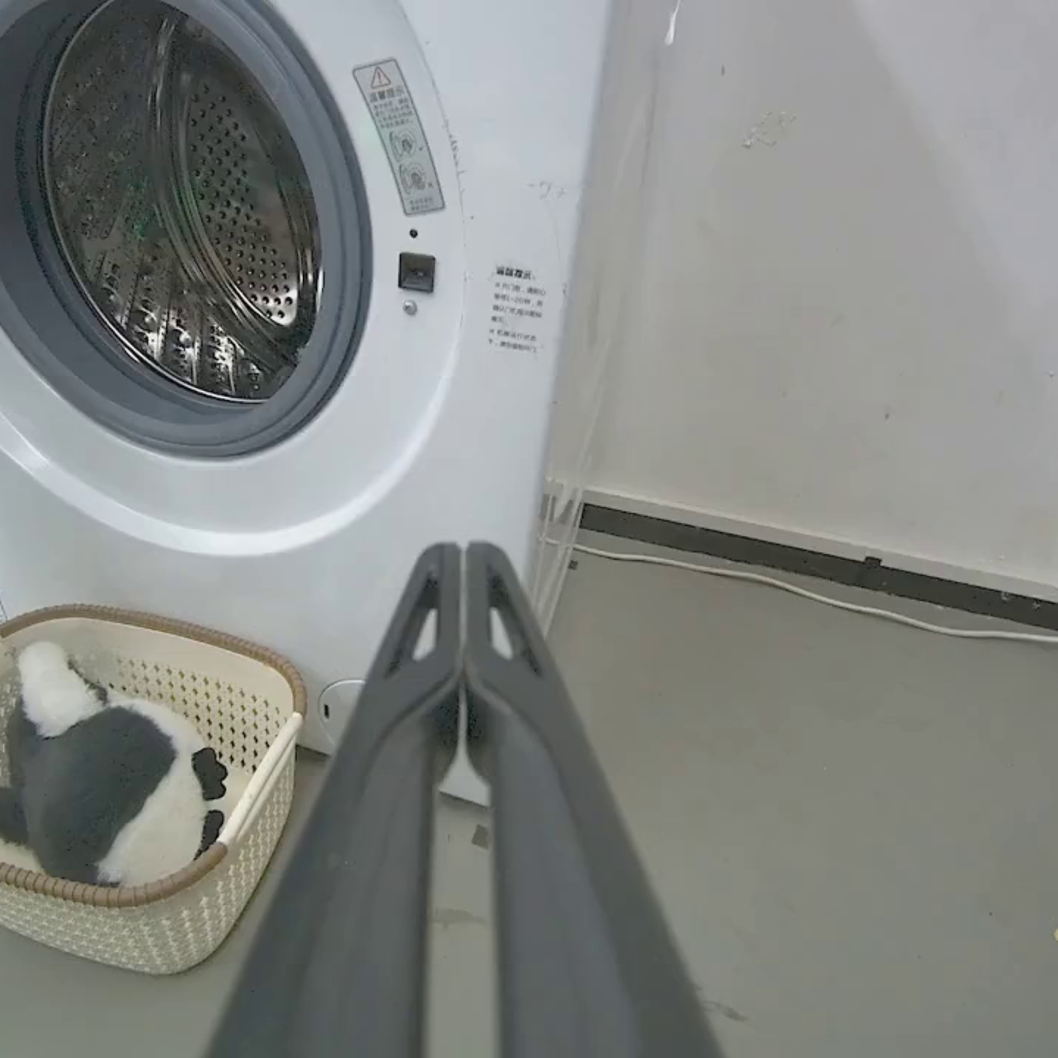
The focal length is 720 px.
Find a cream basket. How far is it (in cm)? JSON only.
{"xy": [152, 927], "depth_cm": 46.8}
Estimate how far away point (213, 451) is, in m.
0.561
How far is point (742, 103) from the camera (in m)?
0.765
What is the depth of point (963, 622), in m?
0.932
